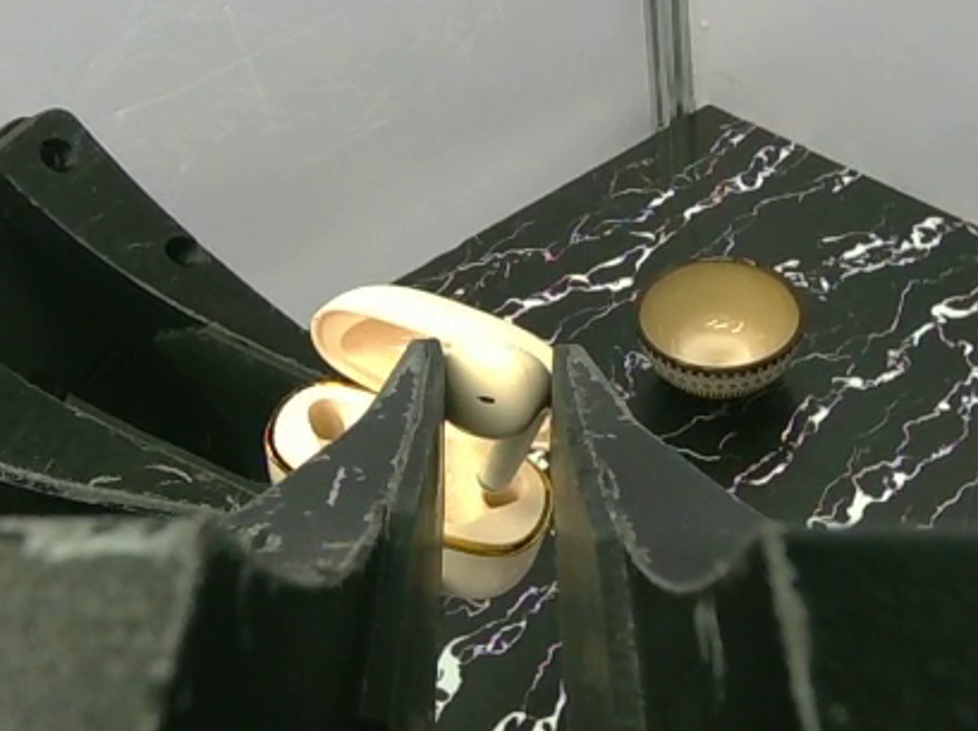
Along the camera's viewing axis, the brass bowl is 65.6 centimetres out.
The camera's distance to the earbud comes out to 14.7 centimetres.
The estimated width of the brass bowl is 10.5 centimetres.
